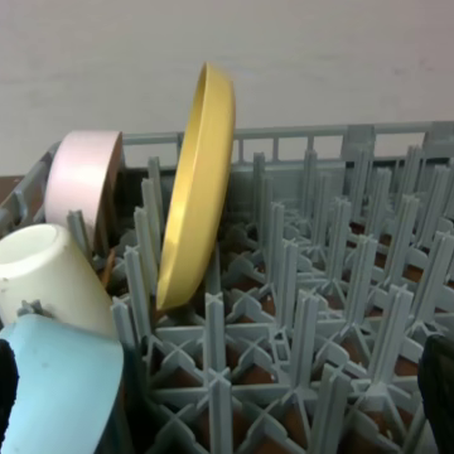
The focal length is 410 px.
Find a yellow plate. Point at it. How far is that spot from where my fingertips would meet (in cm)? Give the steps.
Where the fingertips would meet: at (208, 375), depth ≈ 9.5 cm
Yellow plate: at (203, 165), depth ≈ 22.2 cm
Ahead = object depth - fingertip depth = 22.2 - 9.5 = 12.7 cm
Right of the fingertips ≈ -0.3 cm
Down from the fingertips ≈ -6.7 cm
Distance = sqrt(ahead^2 + right^2 + down^2) = sqrt(12.7^2 + (-0.3)^2 + (-6.7)^2) = 14.4 cm
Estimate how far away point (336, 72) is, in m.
0.561
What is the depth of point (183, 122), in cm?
59.1
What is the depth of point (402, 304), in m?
0.231
